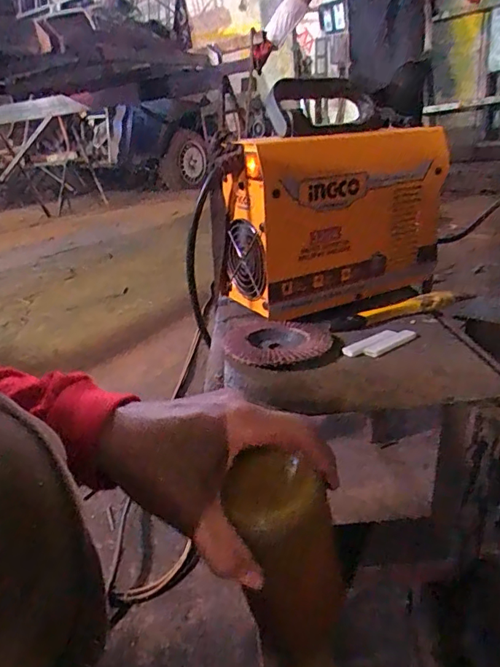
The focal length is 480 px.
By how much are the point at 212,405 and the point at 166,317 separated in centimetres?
116.0

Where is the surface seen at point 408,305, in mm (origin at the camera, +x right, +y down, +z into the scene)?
(163, -29, 494)

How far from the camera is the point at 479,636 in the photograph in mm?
473

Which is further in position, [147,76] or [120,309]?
[147,76]

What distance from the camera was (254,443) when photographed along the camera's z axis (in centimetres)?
27.3

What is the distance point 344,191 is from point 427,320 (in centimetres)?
15.3

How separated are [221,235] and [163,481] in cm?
34.0

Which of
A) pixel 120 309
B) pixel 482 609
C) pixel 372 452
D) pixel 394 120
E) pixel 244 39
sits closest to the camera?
pixel 482 609

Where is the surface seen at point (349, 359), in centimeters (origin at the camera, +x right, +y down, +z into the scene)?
(8.6, 2.3, 41.4)

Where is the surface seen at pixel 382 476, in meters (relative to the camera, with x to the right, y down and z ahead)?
(0.191, 0.206, 0.692)

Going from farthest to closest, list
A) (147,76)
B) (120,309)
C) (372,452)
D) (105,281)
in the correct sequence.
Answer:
(147,76)
(105,281)
(120,309)
(372,452)

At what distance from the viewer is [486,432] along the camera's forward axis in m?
0.347

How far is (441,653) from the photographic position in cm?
46.2

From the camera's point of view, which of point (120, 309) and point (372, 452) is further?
point (120, 309)

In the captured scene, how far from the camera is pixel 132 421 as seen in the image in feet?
0.900

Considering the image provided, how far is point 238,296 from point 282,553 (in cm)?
27.2

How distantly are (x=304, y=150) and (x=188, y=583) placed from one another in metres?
0.489

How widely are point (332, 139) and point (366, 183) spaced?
63 mm

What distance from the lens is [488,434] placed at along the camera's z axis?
0.349 m

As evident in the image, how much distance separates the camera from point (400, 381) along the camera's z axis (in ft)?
1.231

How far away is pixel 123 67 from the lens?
8.263 feet

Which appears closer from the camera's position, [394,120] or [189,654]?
[189,654]

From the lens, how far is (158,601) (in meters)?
0.536
